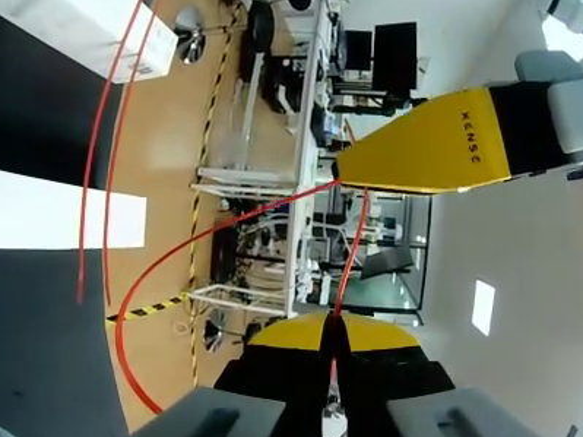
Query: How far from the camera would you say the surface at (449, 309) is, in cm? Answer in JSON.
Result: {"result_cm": 422.5}
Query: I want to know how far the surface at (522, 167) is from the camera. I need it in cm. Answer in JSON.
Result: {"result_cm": 6.5}
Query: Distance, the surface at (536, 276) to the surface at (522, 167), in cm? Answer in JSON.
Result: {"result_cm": 275.6}
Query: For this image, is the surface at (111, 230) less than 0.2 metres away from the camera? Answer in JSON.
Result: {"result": false}
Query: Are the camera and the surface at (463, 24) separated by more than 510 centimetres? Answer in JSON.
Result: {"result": false}
